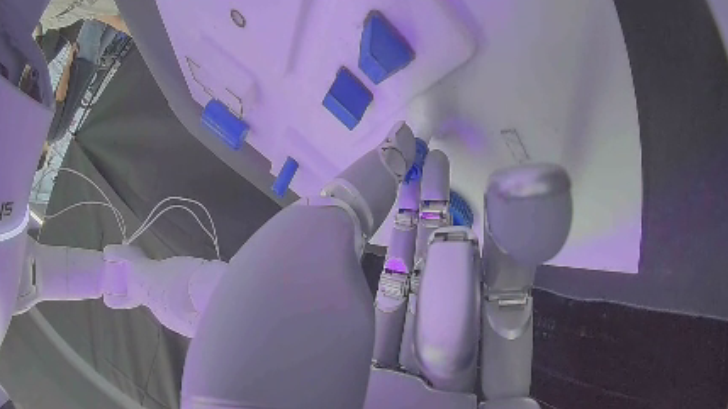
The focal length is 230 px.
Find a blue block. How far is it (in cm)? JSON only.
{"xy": [384, 50], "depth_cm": 7.9}
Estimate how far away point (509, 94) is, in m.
0.079
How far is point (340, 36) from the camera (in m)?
0.098
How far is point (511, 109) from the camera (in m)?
0.083
